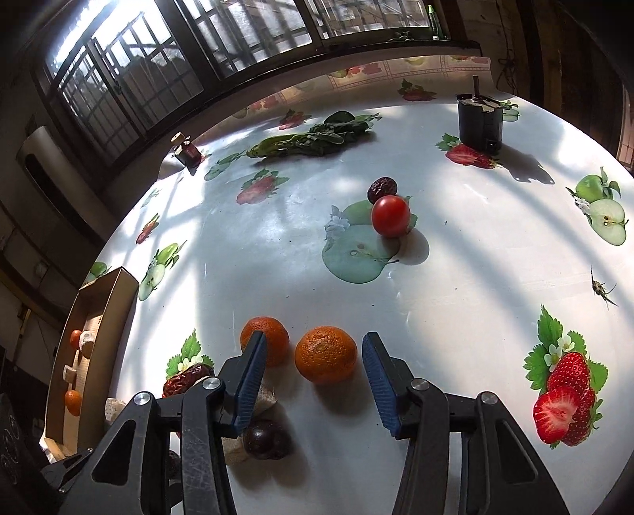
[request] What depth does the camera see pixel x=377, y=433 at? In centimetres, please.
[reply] 10.4 centimetres
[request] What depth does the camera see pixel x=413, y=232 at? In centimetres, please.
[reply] 17.2 centimetres
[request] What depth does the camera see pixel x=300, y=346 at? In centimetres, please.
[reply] 12.5 centimetres
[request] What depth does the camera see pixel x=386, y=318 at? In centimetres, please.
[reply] 14.2 centimetres
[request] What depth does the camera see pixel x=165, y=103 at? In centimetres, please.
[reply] 109.4 centimetres
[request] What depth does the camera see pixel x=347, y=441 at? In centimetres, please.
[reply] 10.6 centimetres
